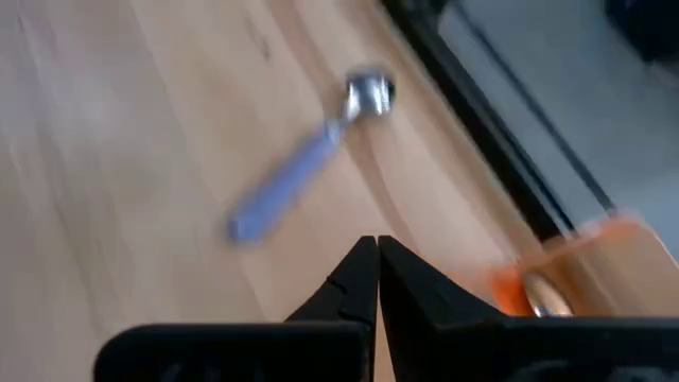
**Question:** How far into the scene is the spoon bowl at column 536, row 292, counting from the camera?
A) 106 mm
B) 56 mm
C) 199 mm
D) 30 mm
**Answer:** C

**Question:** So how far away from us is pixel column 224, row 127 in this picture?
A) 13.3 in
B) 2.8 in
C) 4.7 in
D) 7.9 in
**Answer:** D

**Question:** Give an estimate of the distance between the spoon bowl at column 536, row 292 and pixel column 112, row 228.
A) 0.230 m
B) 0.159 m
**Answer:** A

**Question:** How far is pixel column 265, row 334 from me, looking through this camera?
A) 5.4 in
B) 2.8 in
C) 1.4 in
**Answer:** C

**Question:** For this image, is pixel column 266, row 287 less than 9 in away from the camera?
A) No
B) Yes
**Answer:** B

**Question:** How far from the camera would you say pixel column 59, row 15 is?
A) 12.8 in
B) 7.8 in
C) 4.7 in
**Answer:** B

